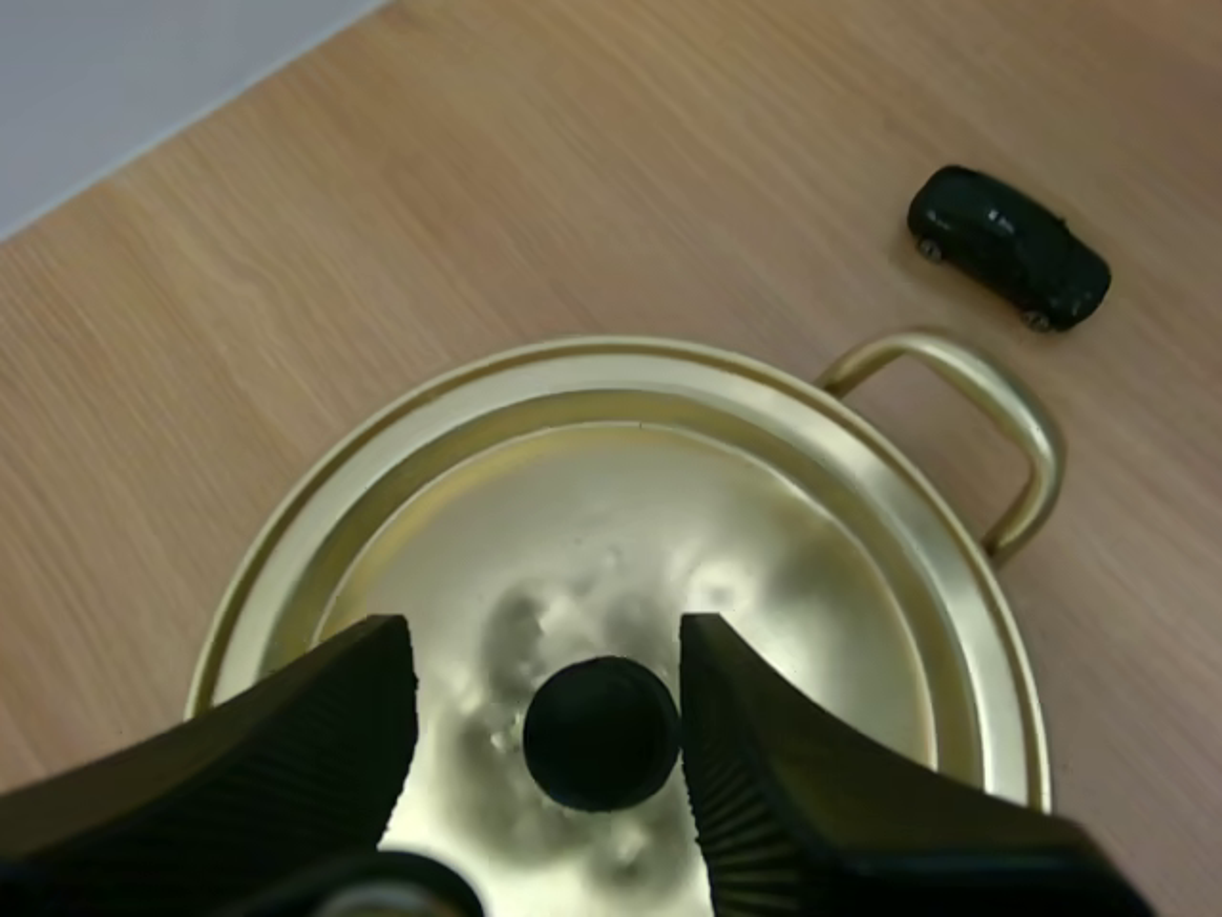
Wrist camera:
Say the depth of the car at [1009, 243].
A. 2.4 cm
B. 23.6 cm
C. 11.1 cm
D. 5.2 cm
B. 23.6 cm
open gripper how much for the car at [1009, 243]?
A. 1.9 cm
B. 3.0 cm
B. 3.0 cm
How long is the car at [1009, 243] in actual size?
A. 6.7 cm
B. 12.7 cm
A. 6.7 cm
